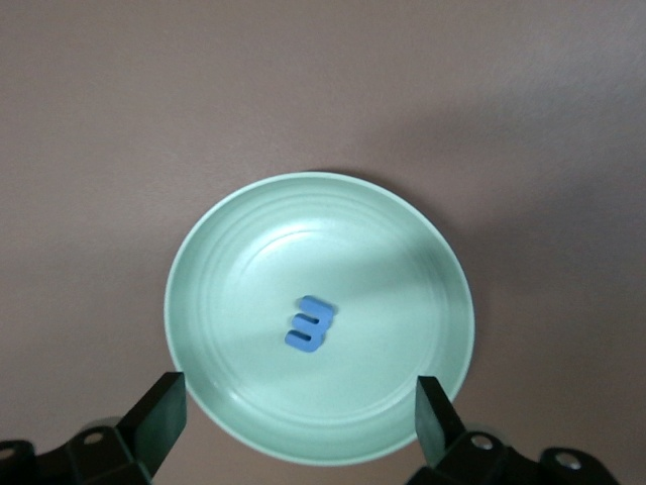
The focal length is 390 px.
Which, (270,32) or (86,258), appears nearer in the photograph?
(270,32)

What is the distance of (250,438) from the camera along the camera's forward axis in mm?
276

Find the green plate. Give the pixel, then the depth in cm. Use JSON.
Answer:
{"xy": [202, 303], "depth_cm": 27.1}

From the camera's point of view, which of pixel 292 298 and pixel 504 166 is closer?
pixel 504 166

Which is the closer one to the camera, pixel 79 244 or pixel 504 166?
pixel 504 166

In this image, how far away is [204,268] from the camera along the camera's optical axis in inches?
10.40

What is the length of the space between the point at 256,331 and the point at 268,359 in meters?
0.02

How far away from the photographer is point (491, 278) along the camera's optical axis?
256 millimetres

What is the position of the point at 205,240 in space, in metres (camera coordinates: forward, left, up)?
(0.255, 0.079, 0.004)

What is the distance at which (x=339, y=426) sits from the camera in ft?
0.91

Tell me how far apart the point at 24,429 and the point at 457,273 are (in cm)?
37.2

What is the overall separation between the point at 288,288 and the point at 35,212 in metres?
0.20

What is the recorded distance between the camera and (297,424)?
28.2cm

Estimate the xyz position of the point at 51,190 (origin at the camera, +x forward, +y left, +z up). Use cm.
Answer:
(28.1, 19.9, 4.1)

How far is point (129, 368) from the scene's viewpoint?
0.30 metres

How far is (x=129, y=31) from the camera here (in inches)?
9.93

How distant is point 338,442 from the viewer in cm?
27.5

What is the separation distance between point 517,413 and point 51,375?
0.36m
